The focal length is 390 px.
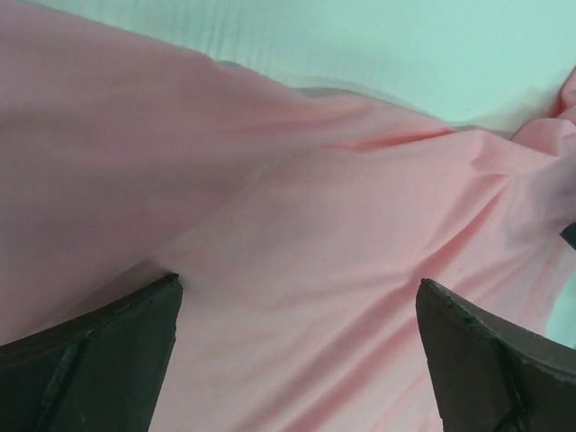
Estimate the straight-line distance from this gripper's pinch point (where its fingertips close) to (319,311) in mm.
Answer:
53

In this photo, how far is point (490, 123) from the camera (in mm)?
202

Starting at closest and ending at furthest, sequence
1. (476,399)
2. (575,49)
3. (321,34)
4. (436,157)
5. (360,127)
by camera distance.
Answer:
(476,399) < (321,34) < (360,127) < (436,157) < (575,49)

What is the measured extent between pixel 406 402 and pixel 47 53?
1.016 feet

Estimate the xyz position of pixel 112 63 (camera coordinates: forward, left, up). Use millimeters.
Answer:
(109, 47, 41)

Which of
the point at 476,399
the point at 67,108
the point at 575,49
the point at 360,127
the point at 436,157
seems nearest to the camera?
the point at 476,399

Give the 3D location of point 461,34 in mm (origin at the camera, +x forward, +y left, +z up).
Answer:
(163, -76, 79)

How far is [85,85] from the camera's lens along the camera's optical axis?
108 millimetres

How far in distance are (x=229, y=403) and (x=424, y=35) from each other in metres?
0.189

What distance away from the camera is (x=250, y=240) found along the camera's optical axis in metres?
0.157

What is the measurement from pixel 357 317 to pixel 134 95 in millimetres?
159

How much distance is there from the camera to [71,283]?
0.130 m

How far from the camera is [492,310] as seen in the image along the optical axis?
322 millimetres

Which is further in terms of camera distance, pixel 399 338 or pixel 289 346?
pixel 399 338

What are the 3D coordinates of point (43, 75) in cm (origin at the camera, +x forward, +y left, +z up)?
(10.3, 6.2, 3.6)

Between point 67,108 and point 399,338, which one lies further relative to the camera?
point 399,338

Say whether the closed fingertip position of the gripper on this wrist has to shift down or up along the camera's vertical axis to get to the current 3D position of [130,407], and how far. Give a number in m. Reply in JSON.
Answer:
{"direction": "down", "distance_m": 0.027}

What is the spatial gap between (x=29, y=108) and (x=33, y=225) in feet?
0.111

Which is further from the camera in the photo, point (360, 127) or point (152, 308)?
point (360, 127)

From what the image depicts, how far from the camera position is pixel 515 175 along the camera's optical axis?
0.767 feet

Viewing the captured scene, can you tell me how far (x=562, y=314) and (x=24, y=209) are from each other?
1.948 feet

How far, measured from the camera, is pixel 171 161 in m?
0.124

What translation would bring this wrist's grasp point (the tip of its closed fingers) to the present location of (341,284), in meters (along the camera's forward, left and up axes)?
(0.046, -0.023, -0.009)

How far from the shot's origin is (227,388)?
0.608 feet

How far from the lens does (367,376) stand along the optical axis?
0.246 meters

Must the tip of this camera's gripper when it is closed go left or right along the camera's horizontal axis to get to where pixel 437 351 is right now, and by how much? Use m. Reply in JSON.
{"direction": "right", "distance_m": 0.042}

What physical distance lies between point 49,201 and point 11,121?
0.077ft
